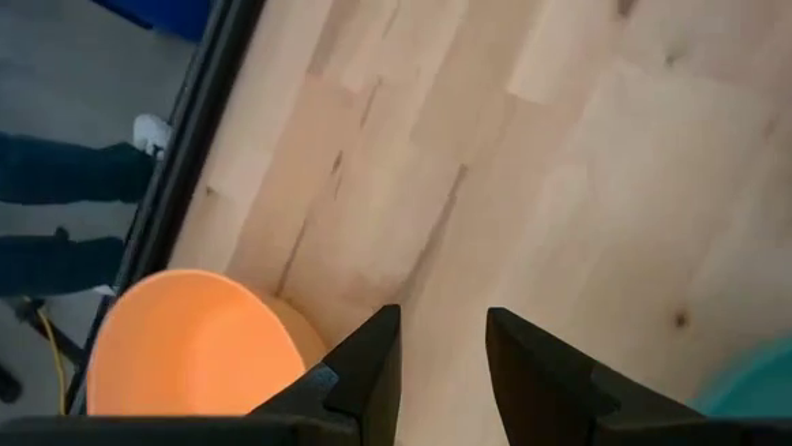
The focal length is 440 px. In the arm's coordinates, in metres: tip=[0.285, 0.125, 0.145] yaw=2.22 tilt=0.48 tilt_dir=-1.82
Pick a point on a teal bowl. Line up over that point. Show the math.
Teal bowl: at (765, 374)
Where the gripper would land: (507, 288)
Error right in the picture: about 0.104 m
Error up in the picture: about -0.027 m
Picture right, in the arm's axes = (cos(yaw), sin(yaw)) = (cos(2.22), sin(2.22)) = (-0.605, 0.797)
Picture up, in the arm's axes = (-sin(yaw), cos(yaw)) = (-0.797, -0.605)
Move = error right * picture right + error up * picture up = 0.104 * (-0.605, 0.797) + (-0.027) * (-0.797, -0.605) = (-0.041, 0.099) m
Target = tip + move = (0.285, 0.125) + (-0.041, 0.099) = (0.244, 0.224) m
Distance to move = sqrt((-0.041)^2 + 0.099^2) = 0.107 m
Already lined up (within 0.02 m)? 0.107 >= 0.02, so no
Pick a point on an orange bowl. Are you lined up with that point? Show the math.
Orange bowl: at (195, 355)
Where the gripper would land: (507, 288)
Error right in the picture: about -0.221 m
Error up in the picture: about -0.052 m
Picture right, in the arm's axes = (cos(yaw), sin(yaw)) = (cos(2.22), sin(2.22)) = (-0.605, 0.797)
Picture up, in the arm's axes = (-sin(yaw), cos(yaw)) = (-0.797, -0.605)
Move = error right * picture right + error up * picture up = -0.221 * (-0.605, 0.797) + (-0.052) * (-0.797, -0.605) = (0.175, -0.145) m
Target = tip + move = (0.285, 0.125) + (0.175, -0.145) = (0.460, -0.020) m
Distance to move = sqrt(0.175^2 + (-0.145)^2) = 0.227 m
Lined up (within 0.02 m)? 0.227 >= 0.02, so no
